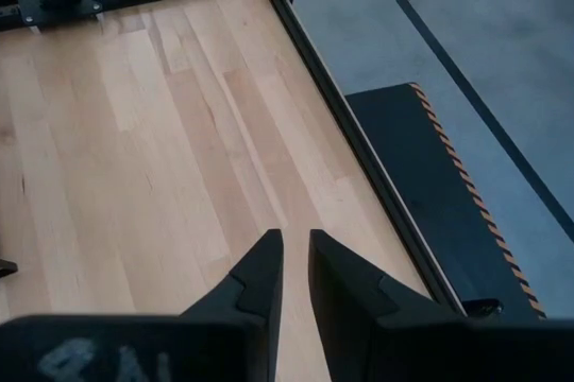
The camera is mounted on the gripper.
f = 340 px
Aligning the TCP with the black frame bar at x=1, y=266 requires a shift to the left.
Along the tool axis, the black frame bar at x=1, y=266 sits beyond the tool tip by 25.5 cm.
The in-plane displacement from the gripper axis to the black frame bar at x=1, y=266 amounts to 32.0 cm left and 17.7 cm down.
